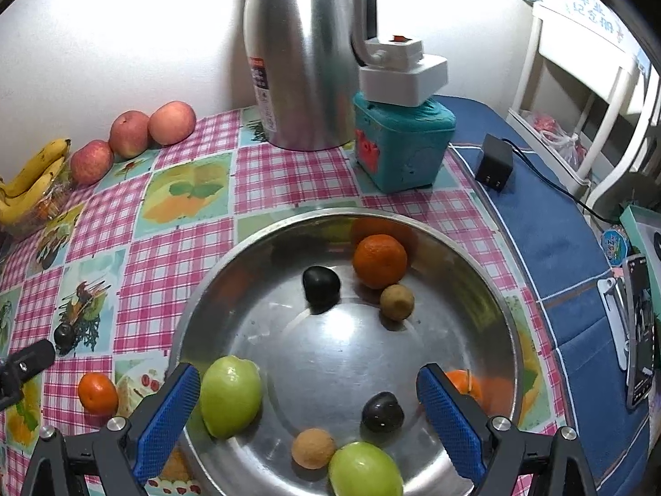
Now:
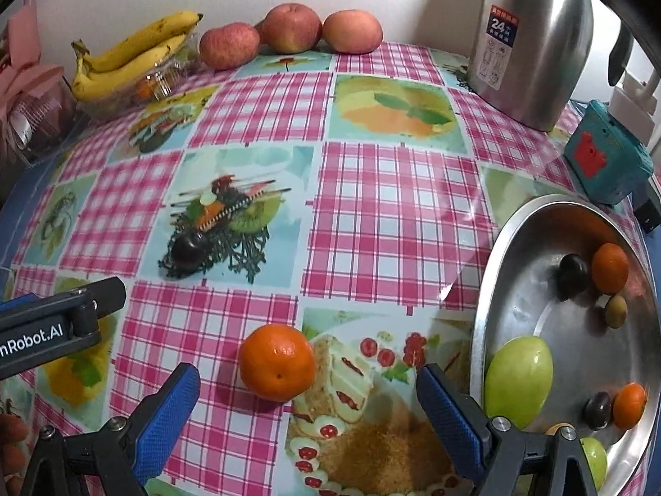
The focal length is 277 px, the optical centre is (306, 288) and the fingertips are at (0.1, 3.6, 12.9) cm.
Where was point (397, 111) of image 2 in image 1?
[181, 197]
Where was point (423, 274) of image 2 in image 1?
[174, 326]
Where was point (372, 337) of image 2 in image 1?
[146, 374]
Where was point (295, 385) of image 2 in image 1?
[100, 404]
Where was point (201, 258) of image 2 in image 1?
[70, 341]
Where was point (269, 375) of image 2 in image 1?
[87, 399]
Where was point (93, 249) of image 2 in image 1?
[24, 342]
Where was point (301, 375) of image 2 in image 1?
[103, 398]
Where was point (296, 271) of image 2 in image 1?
[111, 339]
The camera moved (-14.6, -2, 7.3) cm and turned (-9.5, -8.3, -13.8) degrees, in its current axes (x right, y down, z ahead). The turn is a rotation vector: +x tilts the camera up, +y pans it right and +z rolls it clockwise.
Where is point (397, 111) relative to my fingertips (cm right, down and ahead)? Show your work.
Match in image 1: (181, 197)
Lens distortion: too large to triangulate
Depth ≈ 19.7 cm
Right of the camera ≈ 8.0 cm
Down from the camera ≈ -15.5 cm
Offset = (right, down, depth) - fingertips = (8.0, -15.5, 19.7) - (0.1, 3.6, 12.9) = (7.9, -19.1, 6.8) cm
Between the fingers? no
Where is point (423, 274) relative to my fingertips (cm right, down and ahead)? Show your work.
Match in image 1: (174, 326)
Lens distortion: too large to triangulate
Depth ≈ 15.1 cm
Right of the camera ≈ 6.8 cm
Down from the camera ≈ -0.8 cm
Offset = (right, down, depth) - fingertips = (6.8, -0.8, 15.1) - (0.1, 3.6, 12.9) = (6.7, -4.4, 2.2) cm
Between the fingers? no
